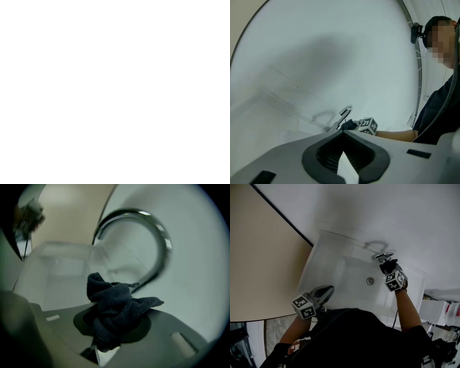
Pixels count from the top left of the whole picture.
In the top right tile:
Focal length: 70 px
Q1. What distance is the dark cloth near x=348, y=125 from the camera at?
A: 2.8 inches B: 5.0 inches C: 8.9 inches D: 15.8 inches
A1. D

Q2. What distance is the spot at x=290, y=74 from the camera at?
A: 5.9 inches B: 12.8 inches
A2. B

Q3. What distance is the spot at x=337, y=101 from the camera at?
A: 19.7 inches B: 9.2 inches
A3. A

